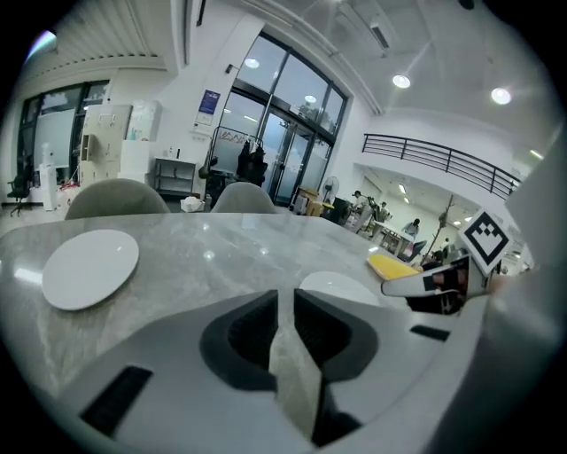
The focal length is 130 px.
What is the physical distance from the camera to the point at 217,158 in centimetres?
236.5

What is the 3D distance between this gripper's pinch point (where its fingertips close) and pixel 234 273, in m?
0.109

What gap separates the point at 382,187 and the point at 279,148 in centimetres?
552.7

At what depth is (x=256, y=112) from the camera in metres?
2.544

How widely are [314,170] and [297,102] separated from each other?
213.6 centimetres

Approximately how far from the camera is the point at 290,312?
0.492 ft

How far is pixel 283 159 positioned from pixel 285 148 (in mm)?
303

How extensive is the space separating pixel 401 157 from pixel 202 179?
19.010ft

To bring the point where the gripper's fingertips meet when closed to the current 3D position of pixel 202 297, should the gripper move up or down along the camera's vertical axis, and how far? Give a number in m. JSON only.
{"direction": "down", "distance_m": 0.029}

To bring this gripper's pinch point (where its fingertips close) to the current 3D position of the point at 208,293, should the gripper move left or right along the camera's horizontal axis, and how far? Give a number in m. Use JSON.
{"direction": "left", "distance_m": 0.098}

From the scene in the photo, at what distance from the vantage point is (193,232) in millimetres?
234

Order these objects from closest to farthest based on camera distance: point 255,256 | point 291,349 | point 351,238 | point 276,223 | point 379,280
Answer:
point 291,349
point 255,256
point 379,280
point 276,223
point 351,238

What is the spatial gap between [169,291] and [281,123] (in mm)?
3982

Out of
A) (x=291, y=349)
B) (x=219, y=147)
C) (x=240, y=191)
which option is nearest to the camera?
(x=291, y=349)

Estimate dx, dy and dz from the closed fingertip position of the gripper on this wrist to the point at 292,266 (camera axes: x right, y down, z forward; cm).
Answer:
(0.8, 2.2, 13.3)

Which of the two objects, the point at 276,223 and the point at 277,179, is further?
the point at 277,179

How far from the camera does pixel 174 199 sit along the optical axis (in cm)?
208.5

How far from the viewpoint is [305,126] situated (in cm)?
331.4

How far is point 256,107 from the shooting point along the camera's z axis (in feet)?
8.180

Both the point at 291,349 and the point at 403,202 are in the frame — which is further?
the point at 403,202

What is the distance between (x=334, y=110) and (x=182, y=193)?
511.3 centimetres

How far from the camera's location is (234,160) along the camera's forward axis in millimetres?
2676

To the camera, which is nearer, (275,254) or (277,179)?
(275,254)

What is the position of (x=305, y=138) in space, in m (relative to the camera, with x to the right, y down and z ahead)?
(0.614, -2.595, 3.535)

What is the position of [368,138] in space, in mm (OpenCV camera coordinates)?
(3293, -3449, 4215)

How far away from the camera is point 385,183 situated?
5.116 meters

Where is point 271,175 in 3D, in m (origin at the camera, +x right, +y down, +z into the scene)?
(-0.354, -1.400, 3.520)
